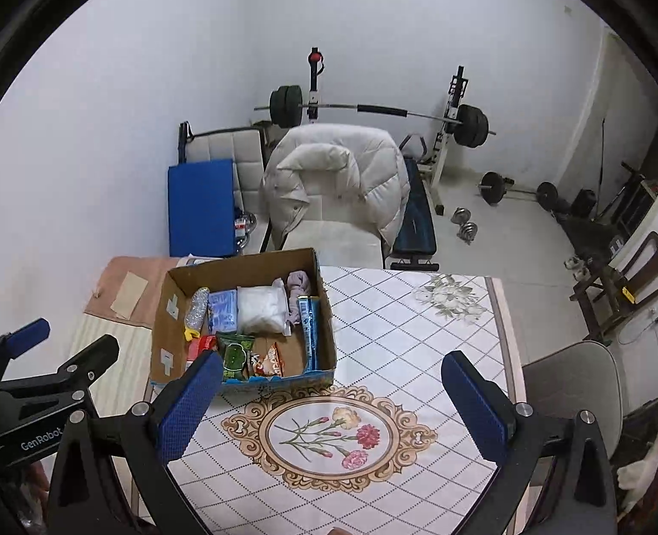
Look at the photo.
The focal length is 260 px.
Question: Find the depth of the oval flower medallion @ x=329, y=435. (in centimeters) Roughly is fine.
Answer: approximately 41 centimeters

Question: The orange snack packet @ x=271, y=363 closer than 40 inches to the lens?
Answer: yes

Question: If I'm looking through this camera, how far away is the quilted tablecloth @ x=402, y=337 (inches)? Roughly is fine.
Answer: approximately 21 inches

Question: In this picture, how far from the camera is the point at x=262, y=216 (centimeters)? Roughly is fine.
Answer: approximately 122 centimeters

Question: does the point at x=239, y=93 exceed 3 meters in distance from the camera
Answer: no

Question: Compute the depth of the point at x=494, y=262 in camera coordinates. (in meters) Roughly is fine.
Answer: approximately 1.61 meters

